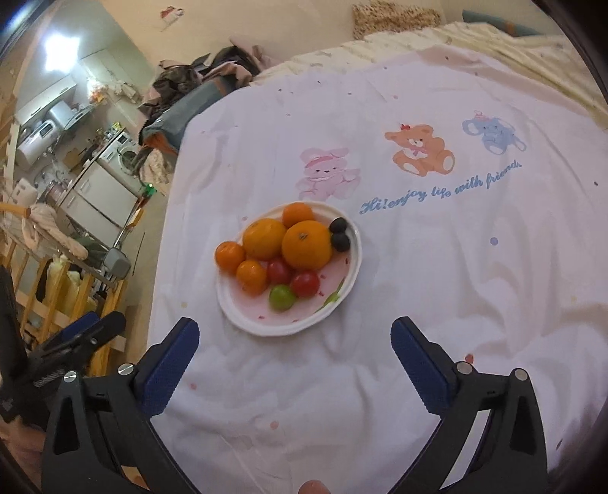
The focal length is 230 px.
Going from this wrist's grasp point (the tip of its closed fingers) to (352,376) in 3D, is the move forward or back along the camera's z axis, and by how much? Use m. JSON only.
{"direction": "forward", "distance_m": 0.072}

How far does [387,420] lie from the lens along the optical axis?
0.153m

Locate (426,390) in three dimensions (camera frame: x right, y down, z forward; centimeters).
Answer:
(4.9, 5.2, 6.6)

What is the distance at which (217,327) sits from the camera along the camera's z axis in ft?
0.954

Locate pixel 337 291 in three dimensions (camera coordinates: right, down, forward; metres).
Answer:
(0.046, 0.042, 0.251)

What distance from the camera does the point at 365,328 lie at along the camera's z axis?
0.222 m

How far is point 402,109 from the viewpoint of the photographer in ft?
1.241

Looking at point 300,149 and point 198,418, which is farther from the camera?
point 300,149

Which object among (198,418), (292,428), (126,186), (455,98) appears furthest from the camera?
(126,186)

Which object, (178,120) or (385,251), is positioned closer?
(385,251)

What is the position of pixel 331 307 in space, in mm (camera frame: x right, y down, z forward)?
(37, 55, 231)

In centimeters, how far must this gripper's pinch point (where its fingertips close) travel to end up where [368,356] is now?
12.3

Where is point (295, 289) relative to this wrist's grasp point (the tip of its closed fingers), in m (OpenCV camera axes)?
(0.000, 0.006, 0.139)

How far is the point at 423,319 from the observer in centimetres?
20.0

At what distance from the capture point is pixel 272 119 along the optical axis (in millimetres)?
537

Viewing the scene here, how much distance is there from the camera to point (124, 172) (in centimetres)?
206.6

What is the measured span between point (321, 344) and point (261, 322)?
7.6 centimetres

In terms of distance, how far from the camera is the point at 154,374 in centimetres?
6.4

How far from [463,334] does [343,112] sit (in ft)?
1.596

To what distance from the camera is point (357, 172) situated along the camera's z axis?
1.126 ft

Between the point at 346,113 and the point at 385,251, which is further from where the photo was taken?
the point at 346,113

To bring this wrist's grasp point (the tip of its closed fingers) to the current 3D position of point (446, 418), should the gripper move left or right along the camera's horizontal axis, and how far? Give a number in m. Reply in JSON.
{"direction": "right", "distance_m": 0.042}

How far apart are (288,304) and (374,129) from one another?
1.152 feet

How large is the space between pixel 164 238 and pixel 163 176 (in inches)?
18.55

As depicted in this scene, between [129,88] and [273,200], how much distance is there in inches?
122.88

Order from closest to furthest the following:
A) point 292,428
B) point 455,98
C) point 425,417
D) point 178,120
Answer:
1. point 425,417
2. point 292,428
3. point 455,98
4. point 178,120

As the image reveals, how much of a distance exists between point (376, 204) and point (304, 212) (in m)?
0.098
